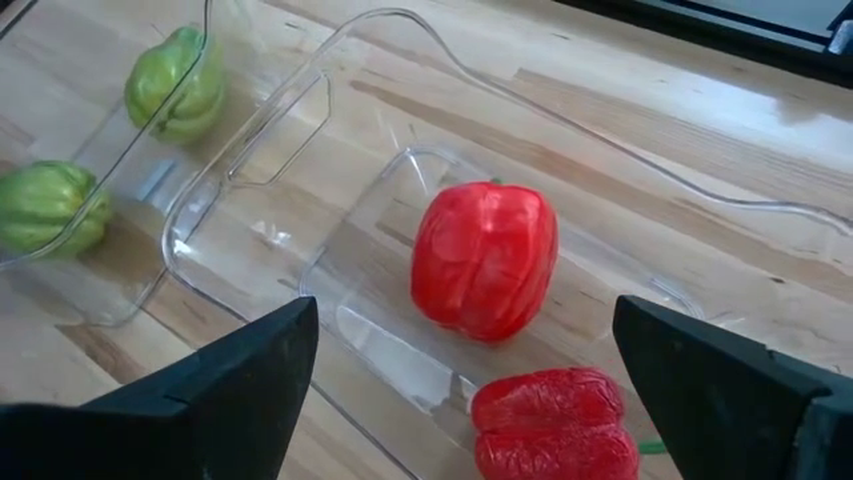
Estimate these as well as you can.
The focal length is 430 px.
Estimate the red pepper at pixel column 487, row 242's real width, not how big it looks in the image. Reply in plain English.
Answer: I'd put it at 7.0 cm.
The green pepper at pixel column 45, row 188 is how far from the camera? Reply in plain English.
Answer: I'd say 28.1 cm.
Compute the depth of the red pepper at pixel column 487, row 242 in camera coordinates. Reply in plain English.
Answer: The camera is 20.8 cm from the red pepper at pixel column 487, row 242.
